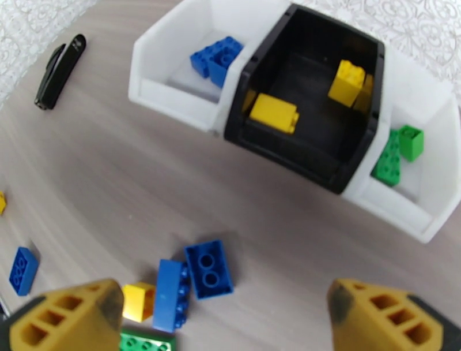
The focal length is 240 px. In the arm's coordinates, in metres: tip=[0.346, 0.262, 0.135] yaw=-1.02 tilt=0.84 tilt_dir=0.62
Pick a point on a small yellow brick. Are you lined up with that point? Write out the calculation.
Small yellow brick: pixel (138, 302)
Spot straight below the gripper: (240, 279)
Error right in the picture ≈ -0.087 m
Error up in the picture ≈ -0.024 m
Picture right, in the arm's axes = (cos(yaw), sin(yaw)) = (cos(-1.02), sin(-1.02)) = (0.523, -0.852)
Picture up, in the arm's axes = (-sin(yaw), cos(yaw)) = (0.852, 0.523)
Move = error right * picture right + error up * picture up = -0.087 * (0.523, -0.852) + (-0.024) * (0.852, 0.523) = (-0.066, 0.062) m
Goal = tip + move = (0.346, 0.262) + (-0.066, 0.062) = (0.280, 0.324) m
Distance to move = sqrt((-0.066)^2 + 0.062^2) = 0.091 m
Lined up (within 0.02 m)? 0.091 >= 0.02, so no
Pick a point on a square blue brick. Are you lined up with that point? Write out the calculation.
Square blue brick: pixel (209, 269)
Spot straight below the gripper: (240, 279)
Error right in the picture ≈ -0.026 m
Error up in the picture ≈ 0.009 m
Picture right, in the arm's axes = (cos(yaw), sin(yaw)) = (cos(-1.02), sin(-1.02)) = (0.523, -0.852)
Picture up, in the arm's axes = (-sin(yaw), cos(yaw)) = (0.852, 0.523)
Move = error right * picture right + error up * picture up = -0.026 * (0.523, -0.852) + 0.009 * (0.852, 0.523) = (-0.006, 0.027) m
Goal = tip + move = (0.346, 0.262) + (-0.006, 0.027) = (0.340, 0.289) m
Distance to move = sqrt((-0.006)^2 + 0.027^2) = 0.028 m
Lined up (within 0.02 m)? 0.028 >= 0.02, so no
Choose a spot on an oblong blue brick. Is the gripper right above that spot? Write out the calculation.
Oblong blue brick: pixel (171, 294)
Spot straight below the gripper: (240, 279)
Error right in the picture ≈ -0.056 m
Error up in the picture ≈ -0.013 m
Picture right, in the arm's axes = (cos(yaw), sin(yaw)) = (cos(-1.02), sin(-1.02)) = (0.523, -0.852)
Picture up, in the arm's axes = (-sin(yaw), cos(yaw)) = (0.852, 0.523)
Move = error right * picture right + error up * picture up = -0.056 * (0.523, -0.852) + (-0.013) * (0.852, 0.523) = (-0.040, 0.041) m
Goal = tip + move = (0.346, 0.262) + (-0.040, 0.041) = (0.306, 0.303) m
Distance to move = sqrt((-0.040)^2 + 0.041^2) = 0.057 m
Lined up (within 0.02 m)? 0.057 >= 0.02, so no
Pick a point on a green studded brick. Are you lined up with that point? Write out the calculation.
Green studded brick: pixel (146, 341)
Spot straight below the gripper: (240, 279)
Error right in the picture ≈ -0.087 m
Error up in the picture ≈ -0.067 m
Picture right, in the arm's axes = (cos(yaw), sin(yaw)) = (cos(-1.02), sin(-1.02)) = (0.523, -0.852)
Picture up, in the arm's axes = (-sin(yaw), cos(yaw)) = (0.852, 0.523)
Move = error right * picture right + error up * picture up = -0.087 * (0.523, -0.852) + (-0.067) * (0.852, 0.523) = (-0.103, 0.039) m
Goal = tip + move = (0.346, 0.262) + (-0.103, 0.039) = (0.243, 0.301) m
Distance to move = sqrt((-0.103)^2 + 0.039^2) = 0.110 m
Lined up (within 0.02 m)? 0.110 >= 0.02, so no
